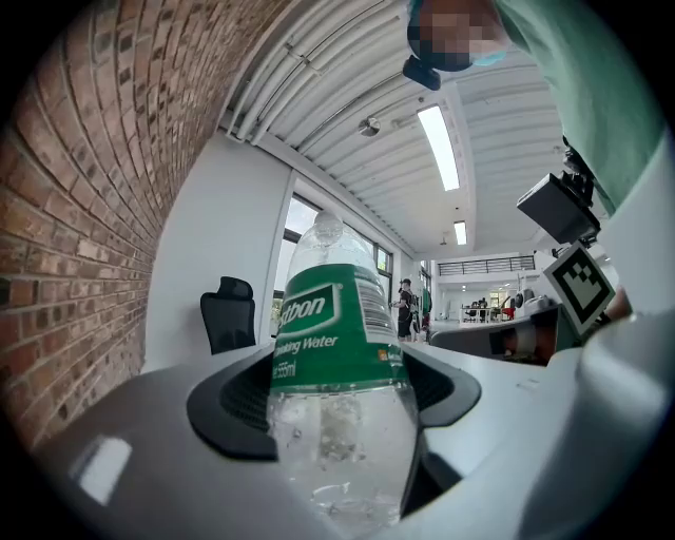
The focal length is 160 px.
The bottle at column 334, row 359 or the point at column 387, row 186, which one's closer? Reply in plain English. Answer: Going with the bottle at column 334, row 359.
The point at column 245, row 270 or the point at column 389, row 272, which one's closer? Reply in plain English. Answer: Going with the point at column 245, row 270.
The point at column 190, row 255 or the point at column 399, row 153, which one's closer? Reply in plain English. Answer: Going with the point at column 190, row 255.
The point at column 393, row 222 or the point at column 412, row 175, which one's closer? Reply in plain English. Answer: Going with the point at column 412, row 175.
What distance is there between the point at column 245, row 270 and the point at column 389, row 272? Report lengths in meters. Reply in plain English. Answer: Around 3.81 m.
